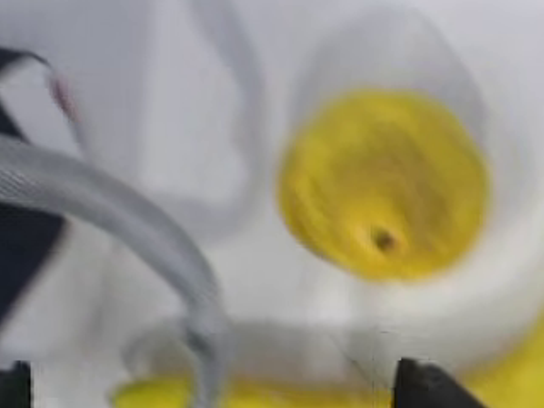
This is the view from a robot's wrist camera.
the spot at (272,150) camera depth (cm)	34
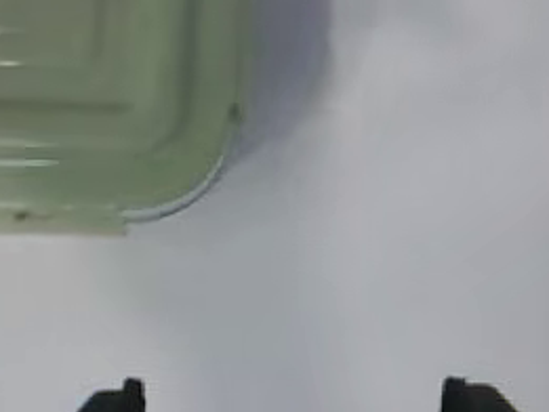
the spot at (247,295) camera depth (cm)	32
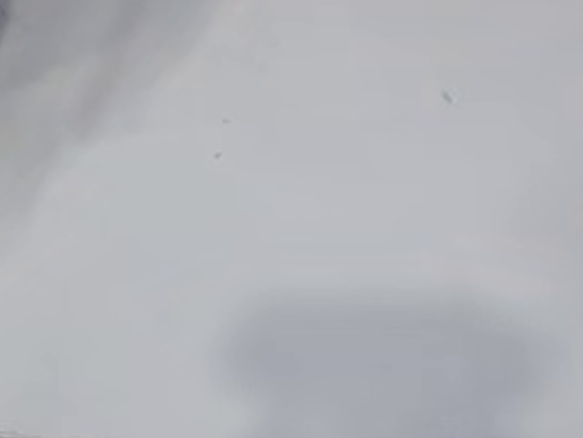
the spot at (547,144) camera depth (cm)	43
